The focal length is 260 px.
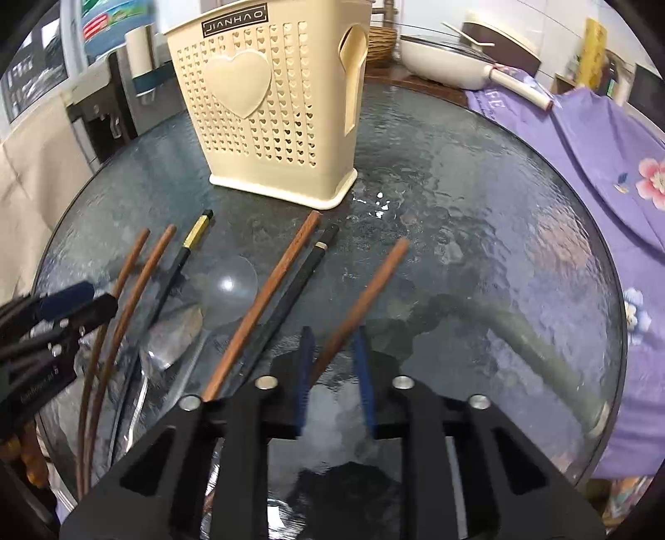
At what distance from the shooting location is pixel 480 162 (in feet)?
0.836

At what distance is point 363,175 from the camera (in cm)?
22.2

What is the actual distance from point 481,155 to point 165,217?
14.50 inches

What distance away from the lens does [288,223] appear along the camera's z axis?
186mm

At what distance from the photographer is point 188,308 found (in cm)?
14.3

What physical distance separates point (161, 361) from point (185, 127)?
1.297 feet

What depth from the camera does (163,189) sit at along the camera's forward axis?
0.223 m

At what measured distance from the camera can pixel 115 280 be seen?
0.154 metres

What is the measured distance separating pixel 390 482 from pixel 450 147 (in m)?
0.337

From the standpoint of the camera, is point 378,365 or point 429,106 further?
point 429,106

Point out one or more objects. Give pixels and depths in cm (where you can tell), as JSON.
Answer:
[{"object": "white pan", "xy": [449, 62], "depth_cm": 42.4}, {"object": "purple flowered cloth", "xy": [603, 146]}, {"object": "cream perforated utensil holder", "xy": [270, 116], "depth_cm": 14.1}]

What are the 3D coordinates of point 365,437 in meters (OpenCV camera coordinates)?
(0.016, 0.082, 0.103)

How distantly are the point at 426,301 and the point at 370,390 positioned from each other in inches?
3.48

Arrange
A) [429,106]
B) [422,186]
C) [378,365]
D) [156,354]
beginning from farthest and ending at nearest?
[429,106] → [422,186] → [156,354] → [378,365]

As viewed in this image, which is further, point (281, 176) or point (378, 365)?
point (281, 176)

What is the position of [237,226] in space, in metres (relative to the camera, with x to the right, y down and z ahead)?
(-0.072, -0.032, 0.184)

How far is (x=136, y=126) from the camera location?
540 millimetres

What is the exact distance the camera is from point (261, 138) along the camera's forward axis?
15.8 cm
